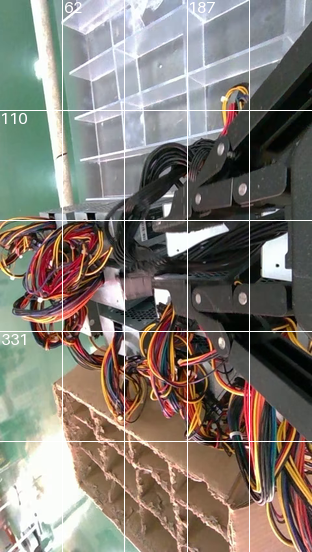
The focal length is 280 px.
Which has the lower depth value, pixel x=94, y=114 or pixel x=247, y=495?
It's pixel x=247, y=495.
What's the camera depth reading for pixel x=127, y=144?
About 0.503 meters.
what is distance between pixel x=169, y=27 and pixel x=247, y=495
Straight line: 0.604 meters.
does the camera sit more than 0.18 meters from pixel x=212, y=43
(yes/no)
yes
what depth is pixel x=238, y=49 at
Close to 0.358 meters.
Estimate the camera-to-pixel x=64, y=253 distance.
Approximately 0.409 meters.
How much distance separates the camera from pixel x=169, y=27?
Its depth is about 0.394 meters.
